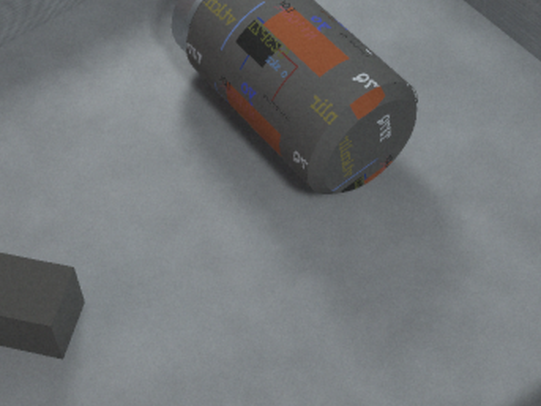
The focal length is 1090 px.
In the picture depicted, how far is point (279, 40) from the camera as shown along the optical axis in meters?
0.538

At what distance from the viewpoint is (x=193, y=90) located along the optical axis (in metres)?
0.610

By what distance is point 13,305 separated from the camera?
19.40 inches

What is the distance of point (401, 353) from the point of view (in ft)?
1.678

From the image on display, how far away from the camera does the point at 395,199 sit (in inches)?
22.17

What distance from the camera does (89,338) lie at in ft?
1.700

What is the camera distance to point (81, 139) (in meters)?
0.591

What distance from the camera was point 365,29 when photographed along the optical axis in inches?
24.95
